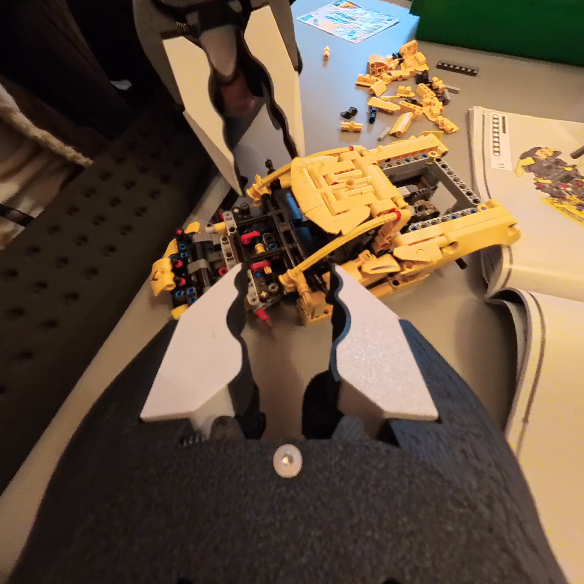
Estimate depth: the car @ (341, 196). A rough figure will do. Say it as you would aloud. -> fifteen centimetres
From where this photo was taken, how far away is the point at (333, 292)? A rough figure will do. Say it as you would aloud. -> thirteen centimetres
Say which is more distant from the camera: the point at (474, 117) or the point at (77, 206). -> the point at (474, 117)
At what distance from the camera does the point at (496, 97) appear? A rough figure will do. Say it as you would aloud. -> thirty-two centimetres
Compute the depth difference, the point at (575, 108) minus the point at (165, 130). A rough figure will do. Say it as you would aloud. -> five centimetres
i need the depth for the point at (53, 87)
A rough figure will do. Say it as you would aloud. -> twenty-one centimetres
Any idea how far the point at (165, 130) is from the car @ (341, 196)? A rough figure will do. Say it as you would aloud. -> twenty-two centimetres
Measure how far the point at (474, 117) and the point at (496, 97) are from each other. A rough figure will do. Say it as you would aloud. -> seven centimetres
